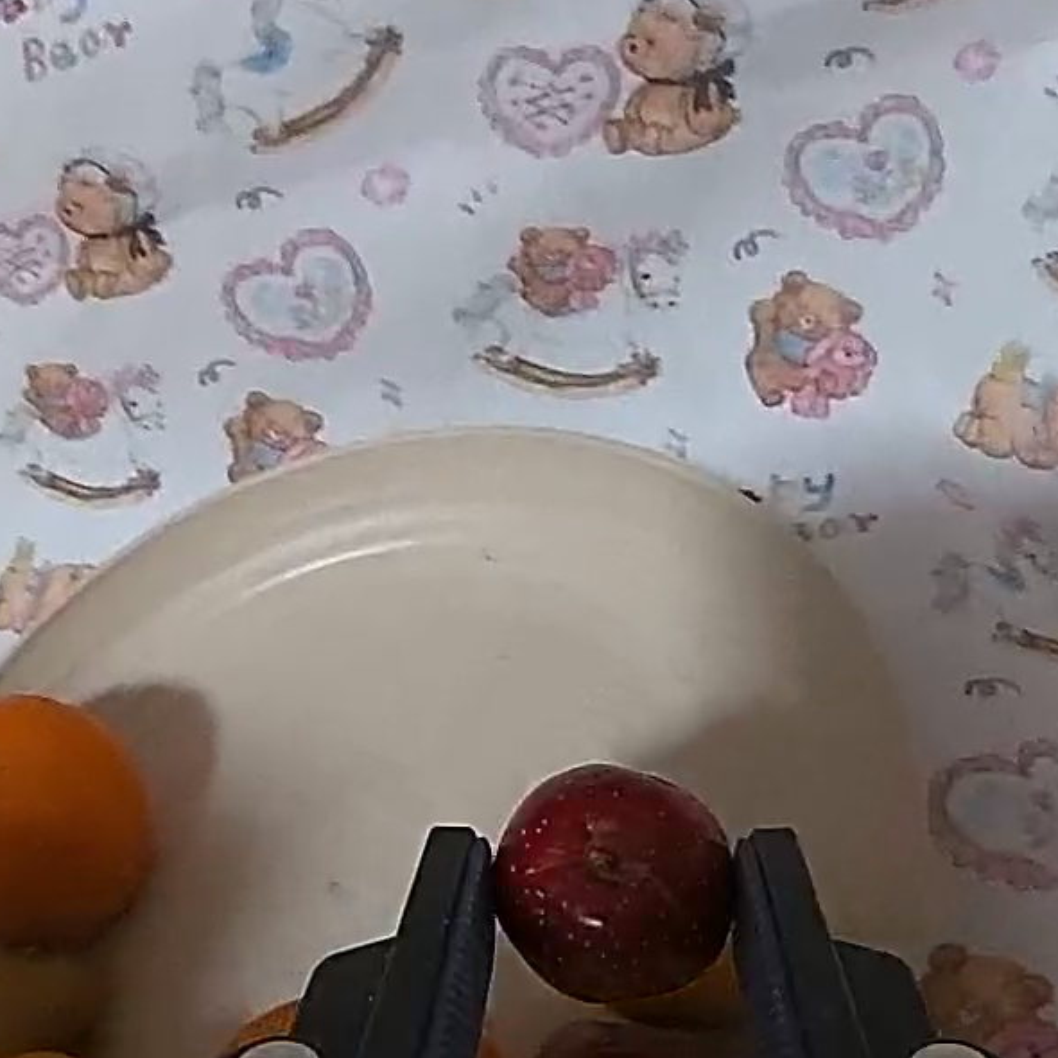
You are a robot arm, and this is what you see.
Could you tell me how far apart the small dark red apple near (607, 867) and the plate near (346, 655) really are? Use meters. Answer: 0.121 meters.
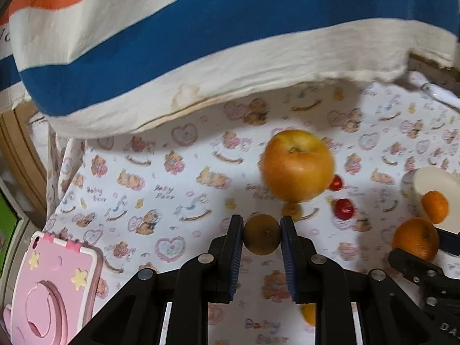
Could you tell me how far apart the large orange near (416, 236) and the yellow apple near (297, 162) really are? Use meters. Answer: 0.134 meters.
